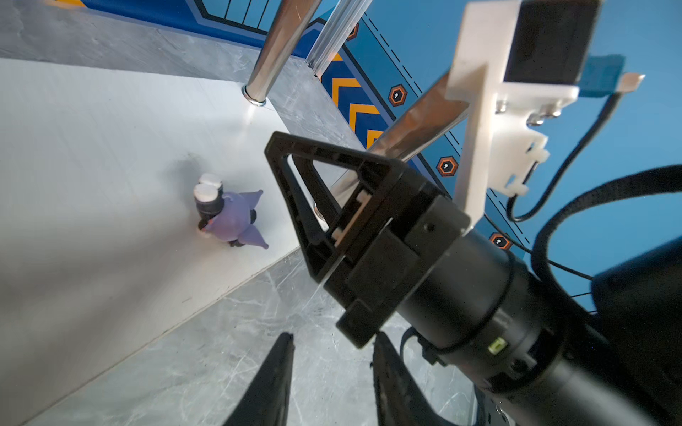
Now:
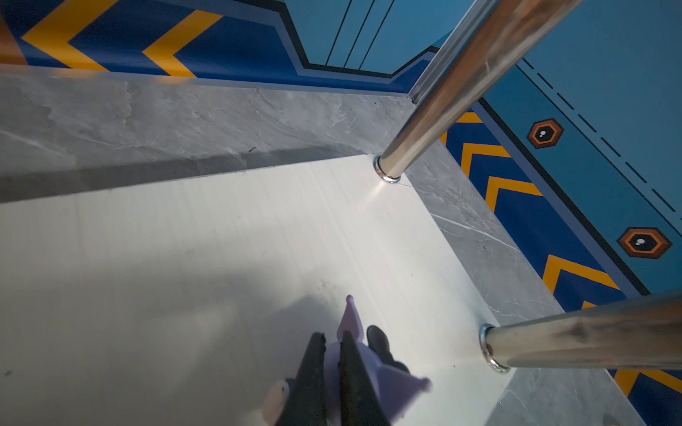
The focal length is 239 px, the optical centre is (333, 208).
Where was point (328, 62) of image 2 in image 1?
[227, 16]
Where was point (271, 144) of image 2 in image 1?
hidden
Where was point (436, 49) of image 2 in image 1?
[323, 21]
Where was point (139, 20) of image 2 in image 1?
out of view
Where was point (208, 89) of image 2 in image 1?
[105, 20]
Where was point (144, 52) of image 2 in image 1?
out of view
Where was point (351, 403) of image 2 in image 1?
on the gripper
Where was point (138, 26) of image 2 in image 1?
out of view
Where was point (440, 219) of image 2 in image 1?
hidden
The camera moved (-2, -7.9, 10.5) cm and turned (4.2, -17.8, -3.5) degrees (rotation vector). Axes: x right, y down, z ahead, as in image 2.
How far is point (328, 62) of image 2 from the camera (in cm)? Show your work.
In image 1: (227, 16)
Lens distortion: small, but non-square pixels can throw off triangulation
Depth ≈ 37.7 cm
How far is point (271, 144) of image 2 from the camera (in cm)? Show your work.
In image 1: hidden, so can't triangulate
Depth ≈ 27.0 cm
